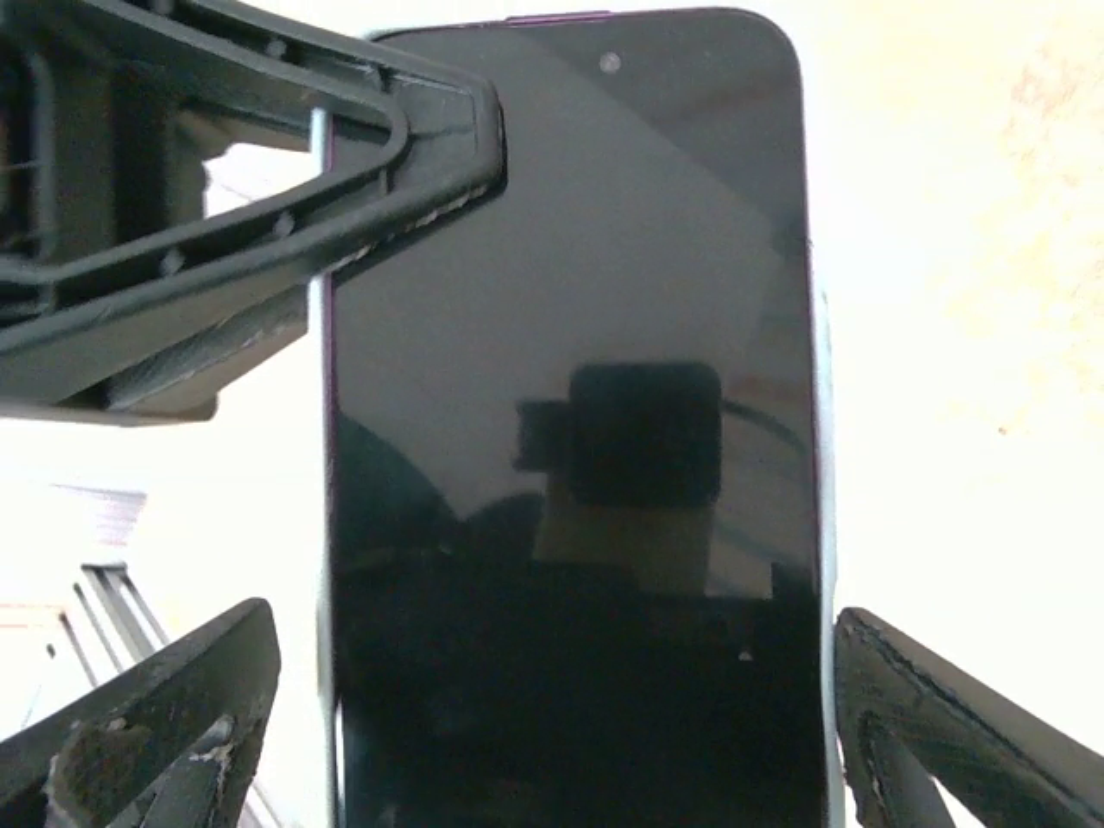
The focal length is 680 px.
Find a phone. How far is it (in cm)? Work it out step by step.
Position in the image: (580, 590)
Edges: (334, 420), (824, 417)
Span in pixels = sqrt((824 - 334)^2 + (420 - 417)^2) = 490 px
True span ≈ 6.6 cm
Depth = focal length * true span / span in pixels = 680 * 6.6 / 490 = 9.2 cm
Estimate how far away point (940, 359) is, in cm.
22.4
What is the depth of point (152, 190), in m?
0.11
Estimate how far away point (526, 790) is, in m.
0.09
